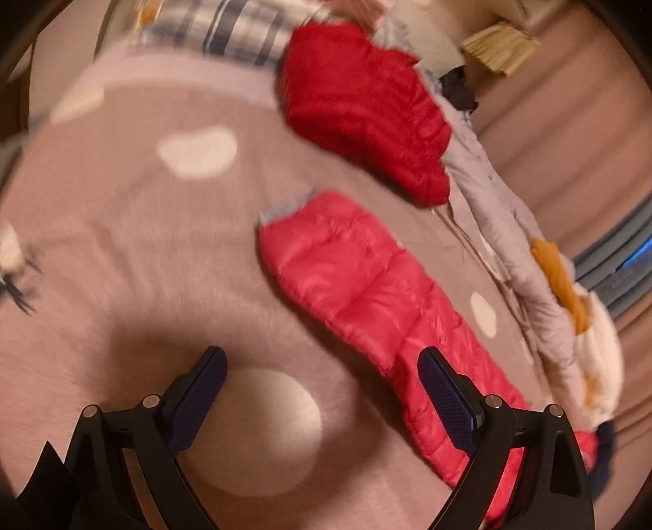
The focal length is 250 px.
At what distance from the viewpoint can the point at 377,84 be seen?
0.254 metres

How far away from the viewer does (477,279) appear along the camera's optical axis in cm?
31.6

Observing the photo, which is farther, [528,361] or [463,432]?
[528,361]

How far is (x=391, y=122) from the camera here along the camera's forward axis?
248mm

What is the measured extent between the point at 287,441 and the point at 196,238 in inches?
4.58

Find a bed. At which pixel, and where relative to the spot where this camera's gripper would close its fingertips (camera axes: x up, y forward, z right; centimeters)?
[122,253], offset (4.9, -3.3, -10.3)

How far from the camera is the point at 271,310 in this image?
0.435 ft

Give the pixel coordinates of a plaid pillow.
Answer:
(228, 24)

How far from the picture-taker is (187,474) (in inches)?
2.74

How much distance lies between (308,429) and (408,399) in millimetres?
55

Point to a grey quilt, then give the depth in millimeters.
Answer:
[501, 228], 446 millimeters

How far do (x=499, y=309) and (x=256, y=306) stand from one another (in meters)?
0.365

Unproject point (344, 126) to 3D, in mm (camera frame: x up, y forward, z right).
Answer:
(158, 224, 21)

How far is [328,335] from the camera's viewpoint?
143mm

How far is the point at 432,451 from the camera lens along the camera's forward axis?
0.396ft

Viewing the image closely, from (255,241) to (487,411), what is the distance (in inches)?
5.73

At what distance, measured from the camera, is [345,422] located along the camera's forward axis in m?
0.121

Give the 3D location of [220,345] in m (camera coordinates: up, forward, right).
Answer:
(-0.030, 0.109, -0.049)

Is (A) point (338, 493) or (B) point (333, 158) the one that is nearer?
(A) point (338, 493)

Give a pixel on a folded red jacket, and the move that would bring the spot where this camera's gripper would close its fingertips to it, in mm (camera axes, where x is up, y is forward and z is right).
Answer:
[366,109], offset (219, 94, 46)

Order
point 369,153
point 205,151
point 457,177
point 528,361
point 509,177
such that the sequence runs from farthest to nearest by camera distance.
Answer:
point 509,177, point 457,177, point 528,361, point 369,153, point 205,151
